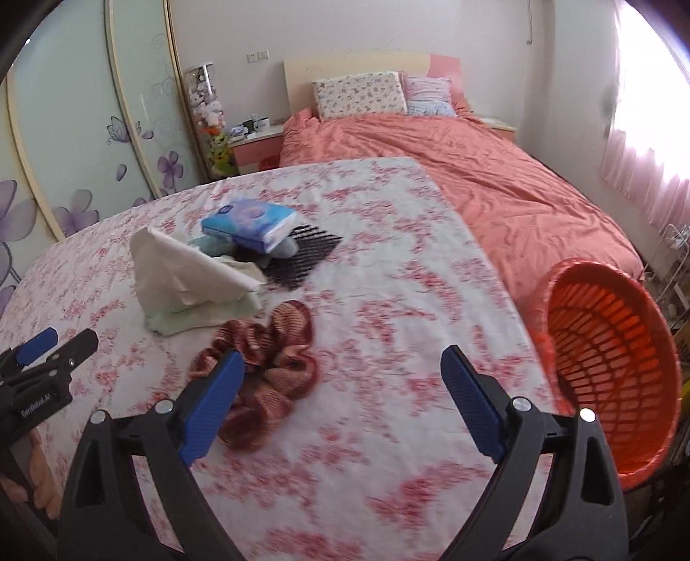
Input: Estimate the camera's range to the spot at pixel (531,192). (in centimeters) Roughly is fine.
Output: 83 cm.
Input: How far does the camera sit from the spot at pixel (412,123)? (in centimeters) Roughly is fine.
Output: Approximately 150 cm.
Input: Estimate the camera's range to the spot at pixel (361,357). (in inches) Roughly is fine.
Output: Approximately 7 in.
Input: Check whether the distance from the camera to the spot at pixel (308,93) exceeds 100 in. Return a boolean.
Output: False
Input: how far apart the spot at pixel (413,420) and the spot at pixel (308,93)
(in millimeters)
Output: Around 2194 mm.
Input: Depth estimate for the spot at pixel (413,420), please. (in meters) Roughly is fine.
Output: I'd say 0.14 m.
